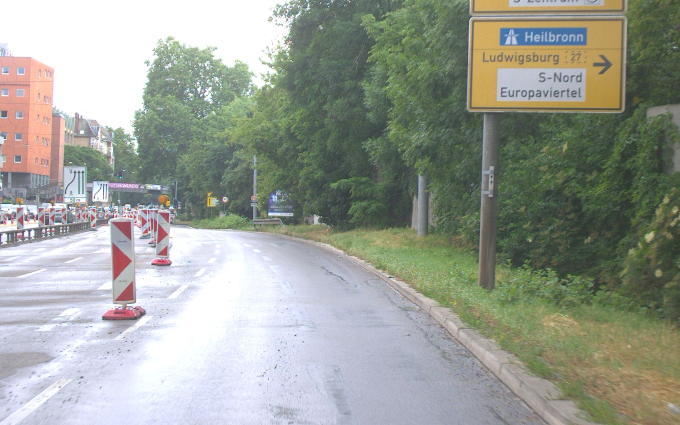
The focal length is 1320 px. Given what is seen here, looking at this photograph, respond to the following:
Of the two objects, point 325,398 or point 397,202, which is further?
point 397,202

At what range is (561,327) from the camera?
14.3m

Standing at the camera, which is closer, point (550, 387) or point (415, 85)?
point (550, 387)

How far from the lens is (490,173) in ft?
106

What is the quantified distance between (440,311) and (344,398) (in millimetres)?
6911

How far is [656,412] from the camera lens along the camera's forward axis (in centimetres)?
861

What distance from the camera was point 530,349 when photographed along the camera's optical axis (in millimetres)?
12438

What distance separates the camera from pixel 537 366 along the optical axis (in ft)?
35.3

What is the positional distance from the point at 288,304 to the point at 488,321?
4836 mm

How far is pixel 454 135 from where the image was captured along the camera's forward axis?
30.3 metres

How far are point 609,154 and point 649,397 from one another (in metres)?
16.6

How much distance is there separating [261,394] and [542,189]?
1697cm

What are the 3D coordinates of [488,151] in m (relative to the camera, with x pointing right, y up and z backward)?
(3.32, 1.36, -29.46)

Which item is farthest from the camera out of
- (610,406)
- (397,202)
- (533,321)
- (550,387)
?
(397,202)

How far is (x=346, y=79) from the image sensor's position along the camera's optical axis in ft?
168

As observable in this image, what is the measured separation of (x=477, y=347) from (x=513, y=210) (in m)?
13.9

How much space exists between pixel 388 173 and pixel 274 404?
4570 centimetres

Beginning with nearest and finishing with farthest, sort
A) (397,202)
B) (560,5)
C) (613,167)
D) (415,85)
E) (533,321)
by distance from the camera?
(533,321) → (560,5) → (613,167) → (415,85) → (397,202)

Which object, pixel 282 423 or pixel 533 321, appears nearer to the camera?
pixel 282 423

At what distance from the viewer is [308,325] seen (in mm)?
15850

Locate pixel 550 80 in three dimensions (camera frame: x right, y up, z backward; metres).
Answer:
(3.08, 1.92, -19.31)

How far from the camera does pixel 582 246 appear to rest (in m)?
25.3

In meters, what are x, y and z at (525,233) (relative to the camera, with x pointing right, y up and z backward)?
(3.72, -0.41, -26.46)
